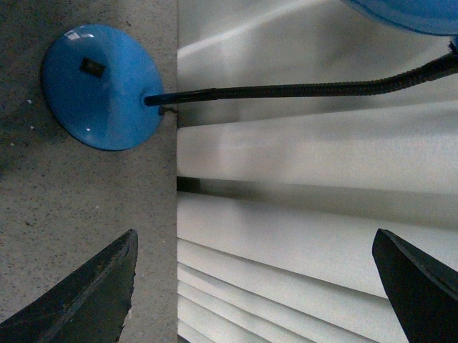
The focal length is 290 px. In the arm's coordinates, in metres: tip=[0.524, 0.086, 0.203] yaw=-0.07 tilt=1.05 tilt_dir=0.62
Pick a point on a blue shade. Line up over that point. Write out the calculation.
Blue shade: pixel (408, 14)
Going straight down, the gripper lands at: (1, 205)
Offset right in the image: about 0.038 m
Offset up in the image: about 0.085 m
Image right, in the arm's axes = (cos(yaw), sin(yaw)) = (cos(-0.07), sin(-0.07)) = (0.998, -0.070)
Image up, in the arm's axes = (-sin(yaw), cos(yaw)) = (0.070, 0.998)
Move = offset right * image right + offset up * image up = 0.038 * (0.998, -0.070) + 0.085 * (0.070, 0.998) = (0.044, 0.082) m
New position = tip + move = (0.524, 0.086) + (0.044, 0.082) = (0.568, 0.168) m
Distance to move = sqrt(0.044^2 + 0.082^2) = 0.093 m
Lined up before moving (within 0.02 m)? 0.093 >= 0.02, so no
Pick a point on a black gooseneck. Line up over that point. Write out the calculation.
Black gooseneck: pixel (300, 88)
Going straight down, the gripper lands at: (1, 205)
Offset right in the image: about 0.115 m
Offset up in the image: about 0.094 m
Image right, in the arm's axes = (cos(yaw), sin(yaw)) = (cos(-0.07), sin(-0.07)) = (0.998, -0.070)
Image up, in the arm's axes = (-sin(yaw), cos(yaw)) = (0.070, 0.998)
Move = offset right * image right + offset up * image up = 0.115 * (0.998, -0.070) + 0.094 * (0.070, 0.998) = (0.121, 0.086) m
New position = tip + move = (0.524, 0.086) + (0.121, 0.086) = (0.645, 0.172) m
Distance to move = sqrt(0.121^2 + 0.086^2) = 0.148 m
Lined up before moving (within 0.02 m)? 0.148 >= 0.02, so no
